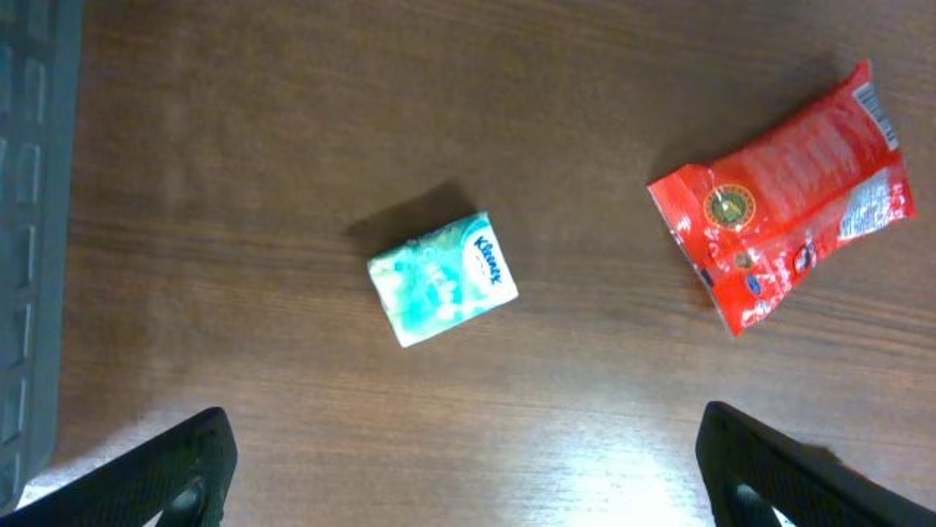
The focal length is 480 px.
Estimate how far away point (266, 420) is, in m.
0.287
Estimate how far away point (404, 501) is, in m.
0.304
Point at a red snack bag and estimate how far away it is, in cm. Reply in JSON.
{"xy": [762, 211], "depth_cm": 29.0}
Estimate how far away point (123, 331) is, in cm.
27.1
